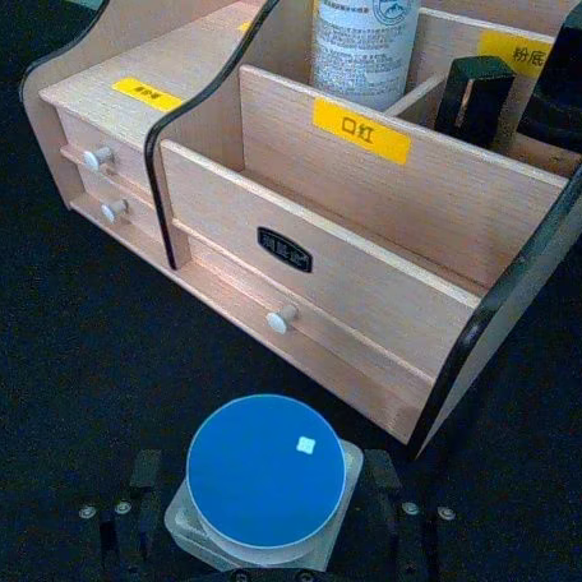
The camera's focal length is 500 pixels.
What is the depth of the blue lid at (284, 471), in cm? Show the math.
True size ≈ 5.2 cm
Edge pixels: (186, 471), (345, 471)
Size in pixels = 345 - 186 = 159 px
Depth = focal length · true size / size in pixels = 500 · 5.2 / 159 = 16.4 cm
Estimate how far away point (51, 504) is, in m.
0.22
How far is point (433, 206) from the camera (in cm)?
21.8
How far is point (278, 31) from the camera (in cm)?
25.8
